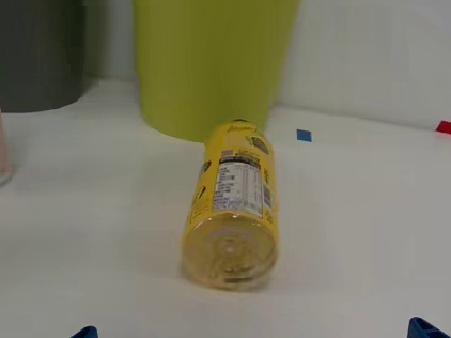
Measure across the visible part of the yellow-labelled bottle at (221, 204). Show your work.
Real span ≈ 5.7 cm
Opposite edges: (191, 204), (276, 204)
Apparent span = 276 - 191 = 85 px
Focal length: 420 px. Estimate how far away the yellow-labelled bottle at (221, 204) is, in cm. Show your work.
Depth = focal length × real span / apparent span = 420 × 5.7 / 85 = 28.2 cm
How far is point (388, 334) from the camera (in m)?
0.278
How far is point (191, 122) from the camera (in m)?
0.466
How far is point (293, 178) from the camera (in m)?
0.442
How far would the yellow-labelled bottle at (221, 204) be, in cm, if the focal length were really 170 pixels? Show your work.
Depth = focal length × real span / apparent span = 170 × 5.7 / 85 = 11.4 cm
